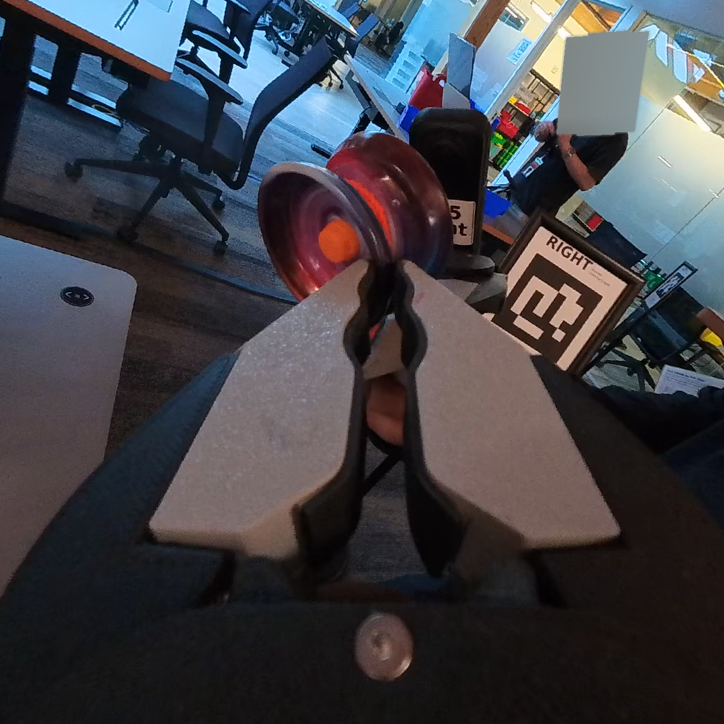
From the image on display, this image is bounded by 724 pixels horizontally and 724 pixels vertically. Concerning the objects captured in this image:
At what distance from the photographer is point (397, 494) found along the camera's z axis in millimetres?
1776

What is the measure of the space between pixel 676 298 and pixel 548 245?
3.397 m

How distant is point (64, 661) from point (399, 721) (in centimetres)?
3.6

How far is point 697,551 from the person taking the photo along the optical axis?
6.3 centimetres

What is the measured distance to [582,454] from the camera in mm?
76

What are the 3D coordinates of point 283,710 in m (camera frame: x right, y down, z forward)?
(-0.007, 0.032, 0.050)

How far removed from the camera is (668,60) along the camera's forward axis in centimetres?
379.6

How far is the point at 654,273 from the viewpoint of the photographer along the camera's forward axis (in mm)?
3479

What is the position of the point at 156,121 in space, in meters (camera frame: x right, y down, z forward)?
(-0.737, -0.891, 1.703)

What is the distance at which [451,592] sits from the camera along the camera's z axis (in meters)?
0.376

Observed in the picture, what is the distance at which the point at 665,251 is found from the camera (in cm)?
339.3

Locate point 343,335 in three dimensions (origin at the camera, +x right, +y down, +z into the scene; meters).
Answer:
(-0.003, -0.007, 0.100)

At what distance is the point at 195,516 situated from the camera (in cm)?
7.1

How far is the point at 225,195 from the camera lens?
8.405 feet
